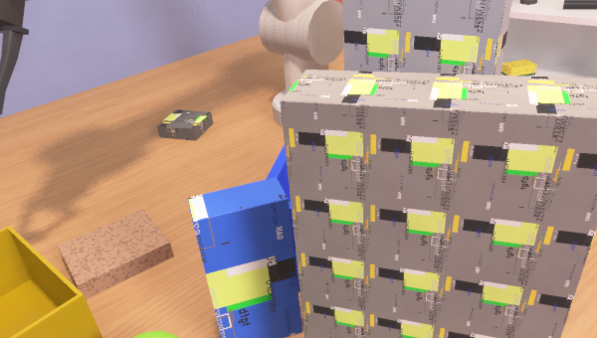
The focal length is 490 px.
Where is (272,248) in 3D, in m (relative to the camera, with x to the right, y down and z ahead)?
(-0.024, 0.072, 0.441)

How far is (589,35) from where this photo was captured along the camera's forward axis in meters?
1.61

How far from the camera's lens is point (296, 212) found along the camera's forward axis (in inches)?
13.90

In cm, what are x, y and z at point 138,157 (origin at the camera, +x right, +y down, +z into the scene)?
(-28.8, -2.0, 87.1)

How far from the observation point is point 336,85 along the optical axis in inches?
12.62

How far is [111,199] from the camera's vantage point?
0.76 meters

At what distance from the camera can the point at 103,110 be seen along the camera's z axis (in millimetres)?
1069

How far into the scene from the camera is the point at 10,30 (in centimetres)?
52.2

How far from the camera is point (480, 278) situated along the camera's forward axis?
1.093ft

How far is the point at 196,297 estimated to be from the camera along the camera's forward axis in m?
0.56

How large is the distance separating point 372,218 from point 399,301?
7.9cm

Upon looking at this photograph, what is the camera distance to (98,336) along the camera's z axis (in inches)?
19.37

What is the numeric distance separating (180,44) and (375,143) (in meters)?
1.12

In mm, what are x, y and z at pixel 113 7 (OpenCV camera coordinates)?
(-441, -385, 1165)
